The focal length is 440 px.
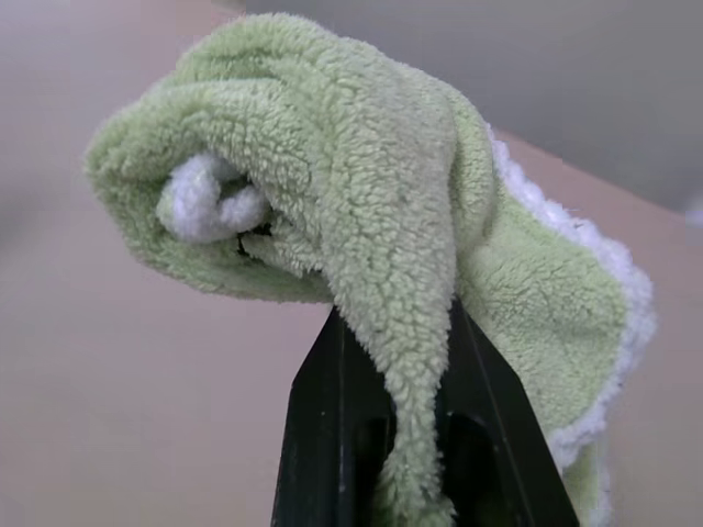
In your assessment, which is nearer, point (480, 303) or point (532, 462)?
point (532, 462)

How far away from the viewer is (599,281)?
9.5cm

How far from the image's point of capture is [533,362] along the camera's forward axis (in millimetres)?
95

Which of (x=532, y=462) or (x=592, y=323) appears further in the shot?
(x=592, y=323)

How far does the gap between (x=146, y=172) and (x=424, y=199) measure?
0.147 ft

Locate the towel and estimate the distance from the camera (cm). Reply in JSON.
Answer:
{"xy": [363, 209], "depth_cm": 6.3}

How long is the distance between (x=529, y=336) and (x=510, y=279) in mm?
13

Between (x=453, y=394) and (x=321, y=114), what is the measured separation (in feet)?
0.148

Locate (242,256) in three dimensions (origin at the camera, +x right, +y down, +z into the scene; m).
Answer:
(-0.019, -0.001, 0.082)

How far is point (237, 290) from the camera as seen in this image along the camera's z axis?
0.271 ft

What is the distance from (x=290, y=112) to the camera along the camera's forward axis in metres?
0.067

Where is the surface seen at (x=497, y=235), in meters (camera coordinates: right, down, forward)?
(0.038, -0.007, 0.108)

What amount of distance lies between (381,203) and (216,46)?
4.1 cm

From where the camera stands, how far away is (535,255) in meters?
0.103

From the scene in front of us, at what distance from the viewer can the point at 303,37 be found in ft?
0.233

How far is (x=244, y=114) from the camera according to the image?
6.6 centimetres

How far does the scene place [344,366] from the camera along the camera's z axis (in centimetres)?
6.1
